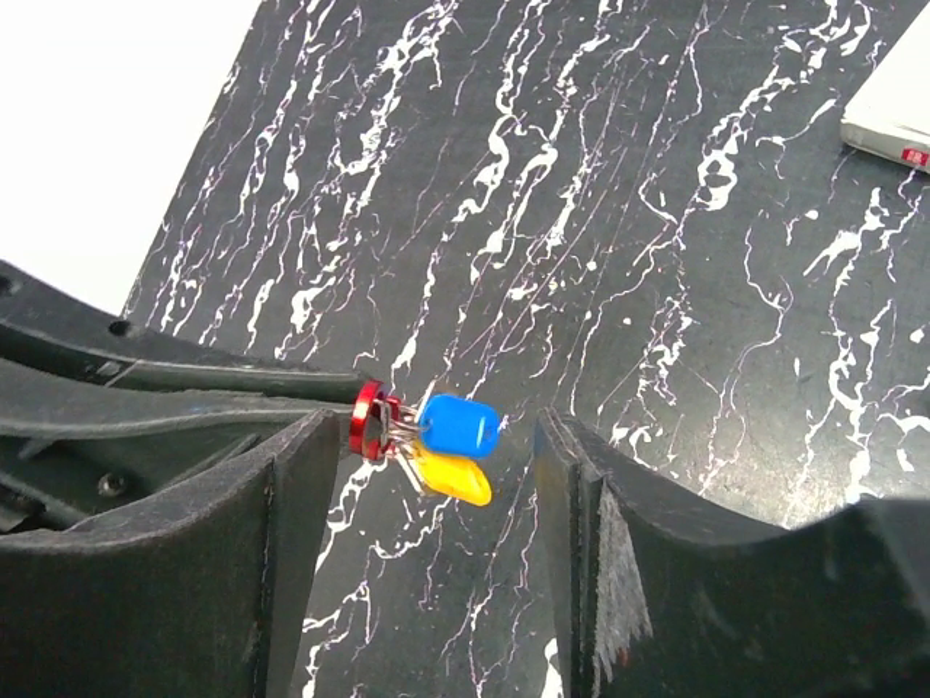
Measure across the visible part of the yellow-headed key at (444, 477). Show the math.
Real size ≈ 1.5 cm
Edge pixels: (439, 493), (452, 456)
Size in pixels = √((452 - 439)² + (493 - 456)²) = 39 px
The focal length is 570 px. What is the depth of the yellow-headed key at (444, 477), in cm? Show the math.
Distance from the camera = focal length × real size / size in pixels = 570 × 1.5 / 39 = 21.9 cm
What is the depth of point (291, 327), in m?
0.508
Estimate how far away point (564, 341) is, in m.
0.392
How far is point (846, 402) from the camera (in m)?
0.310
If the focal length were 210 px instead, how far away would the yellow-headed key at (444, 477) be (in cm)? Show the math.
Distance from the camera = focal length × real size / size in pixels = 210 × 1.5 / 39 = 8.1 cm
